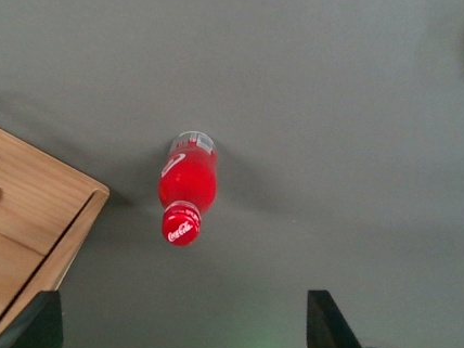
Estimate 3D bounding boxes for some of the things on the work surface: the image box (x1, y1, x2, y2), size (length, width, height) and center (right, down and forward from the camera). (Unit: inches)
red coca-cola bottle: [158, 131, 217, 246], [1.9, 1.5, 7.3], [-1.5, -0.1, 15.0] in

